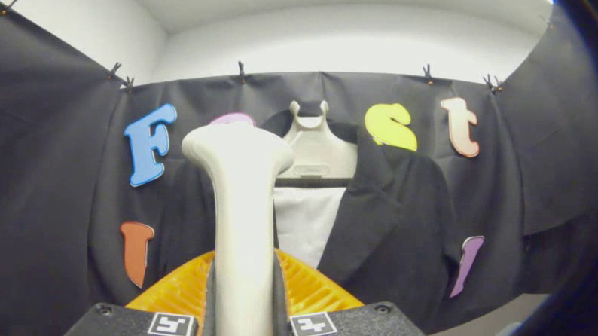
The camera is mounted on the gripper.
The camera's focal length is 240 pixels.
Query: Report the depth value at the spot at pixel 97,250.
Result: Its depth is about 600 millimetres.
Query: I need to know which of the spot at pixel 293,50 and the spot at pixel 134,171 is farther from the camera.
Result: the spot at pixel 293,50
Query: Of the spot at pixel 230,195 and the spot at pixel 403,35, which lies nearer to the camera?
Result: Pretty sure it's the spot at pixel 230,195.
